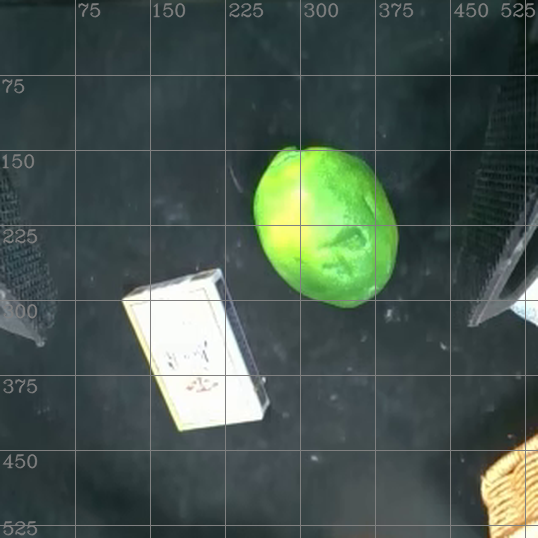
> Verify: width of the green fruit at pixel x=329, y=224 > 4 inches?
No
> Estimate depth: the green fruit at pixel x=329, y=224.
9.5 inches
